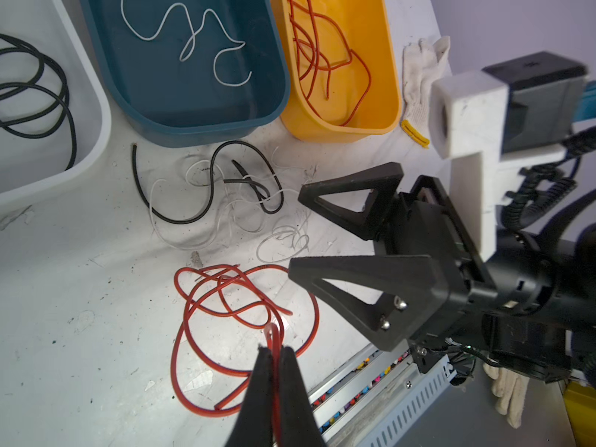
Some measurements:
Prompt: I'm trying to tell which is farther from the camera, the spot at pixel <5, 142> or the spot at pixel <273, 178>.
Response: The spot at pixel <273, 178>

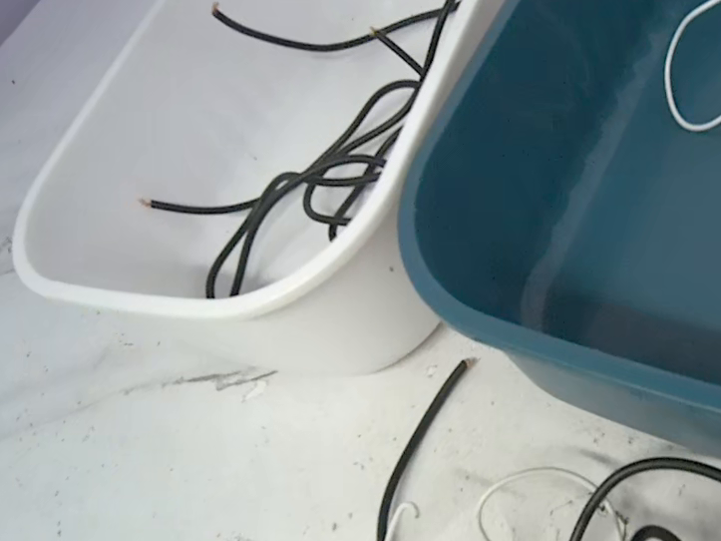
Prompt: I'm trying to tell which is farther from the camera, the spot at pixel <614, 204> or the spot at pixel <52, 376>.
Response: The spot at pixel <52, 376>

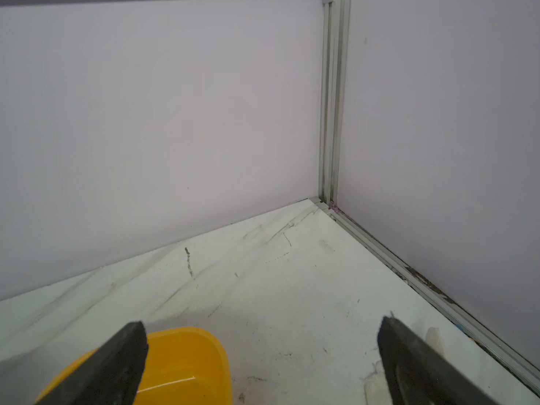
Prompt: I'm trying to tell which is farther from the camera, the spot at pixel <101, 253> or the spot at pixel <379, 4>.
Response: The spot at pixel <101, 253>

